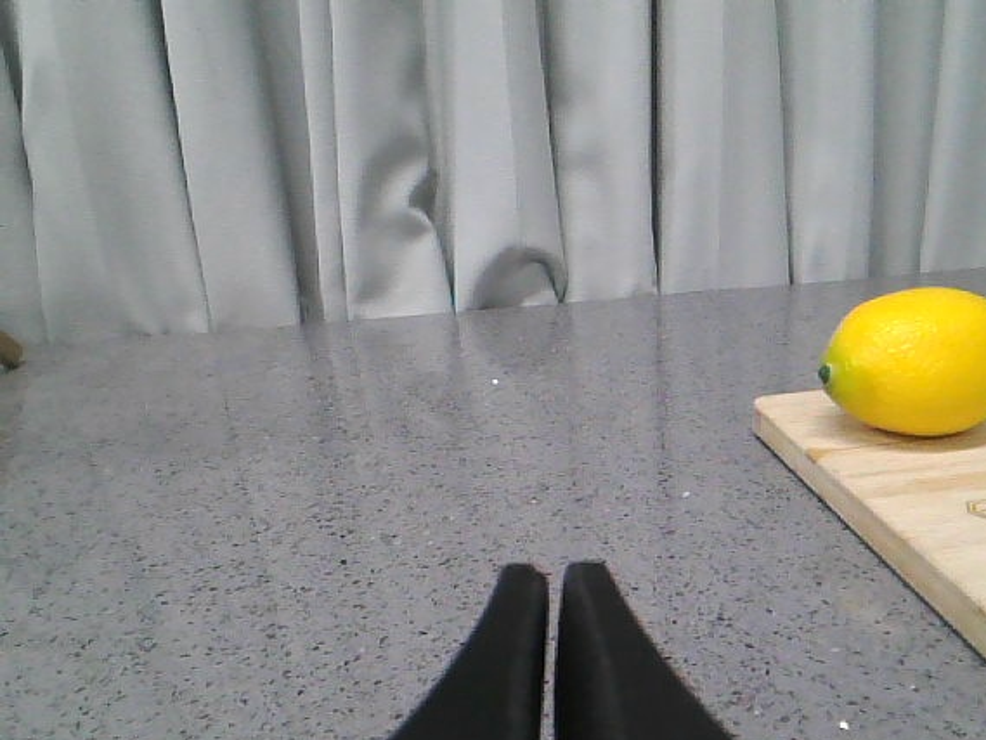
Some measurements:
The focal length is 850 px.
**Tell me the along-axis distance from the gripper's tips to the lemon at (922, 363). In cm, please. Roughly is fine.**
Approx. 22 centimetres

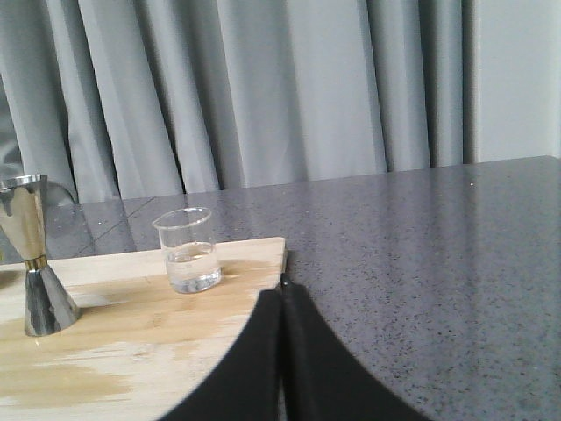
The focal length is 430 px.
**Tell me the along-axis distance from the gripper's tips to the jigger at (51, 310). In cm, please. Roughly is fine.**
Approx. 18 centimetres

